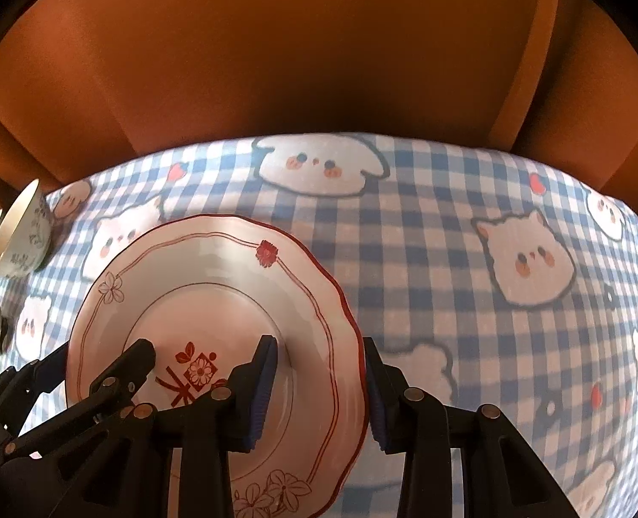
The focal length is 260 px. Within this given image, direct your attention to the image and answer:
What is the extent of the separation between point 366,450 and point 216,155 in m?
0.25

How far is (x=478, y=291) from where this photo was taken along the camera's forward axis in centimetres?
14.3

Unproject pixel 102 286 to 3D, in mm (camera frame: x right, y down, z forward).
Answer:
(-134, 14, 122)

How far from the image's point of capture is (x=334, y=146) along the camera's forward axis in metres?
0.20

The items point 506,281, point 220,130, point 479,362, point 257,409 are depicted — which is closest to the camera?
point 257,409

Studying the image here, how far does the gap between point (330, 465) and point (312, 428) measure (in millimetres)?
18

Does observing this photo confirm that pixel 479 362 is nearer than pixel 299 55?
Yes

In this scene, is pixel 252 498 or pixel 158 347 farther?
pixel 158 347

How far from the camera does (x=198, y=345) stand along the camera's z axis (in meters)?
0.13

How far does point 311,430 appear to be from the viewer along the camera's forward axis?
9.0 cm

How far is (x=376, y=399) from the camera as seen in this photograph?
0.08 metres

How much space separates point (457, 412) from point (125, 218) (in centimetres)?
27.4

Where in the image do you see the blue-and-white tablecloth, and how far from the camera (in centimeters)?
(444, 263), 15.4 centimeters

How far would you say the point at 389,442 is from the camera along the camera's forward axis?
60mm

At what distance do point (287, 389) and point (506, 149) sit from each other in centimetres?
27.1

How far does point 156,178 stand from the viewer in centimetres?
21.7

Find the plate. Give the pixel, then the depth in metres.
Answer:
(214, 284), 0.138 metres

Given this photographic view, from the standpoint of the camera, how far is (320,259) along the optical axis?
16.0cm

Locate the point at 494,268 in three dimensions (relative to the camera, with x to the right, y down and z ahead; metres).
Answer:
(0.120, 0.004, 0.150)
